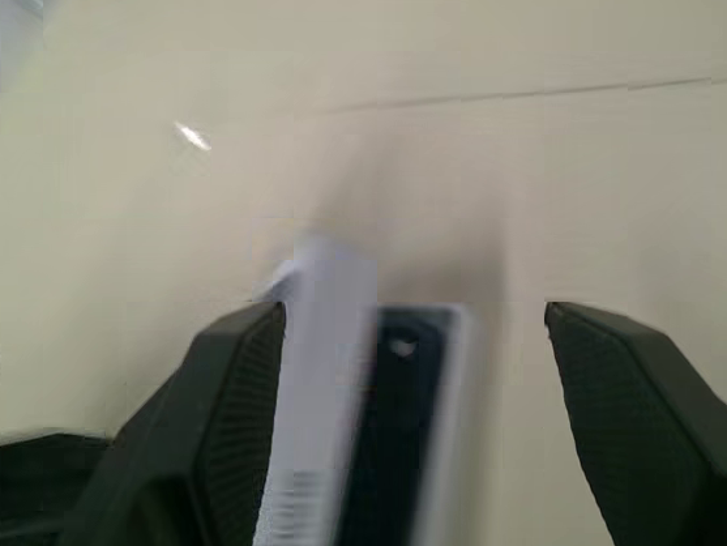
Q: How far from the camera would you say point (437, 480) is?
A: approx. 6.6 inches
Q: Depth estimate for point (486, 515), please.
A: approx. 6.1 inches
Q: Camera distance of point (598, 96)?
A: approx. 8.3 inches
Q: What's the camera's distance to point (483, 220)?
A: approx. 8.4 inches
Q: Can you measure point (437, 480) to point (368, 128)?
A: approx. 7.3 inches
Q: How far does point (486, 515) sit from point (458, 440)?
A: approx. 1.0 inches
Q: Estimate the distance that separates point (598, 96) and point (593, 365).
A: approx. 6.6 inches
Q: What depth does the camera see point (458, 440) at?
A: approx. 6.8 inches
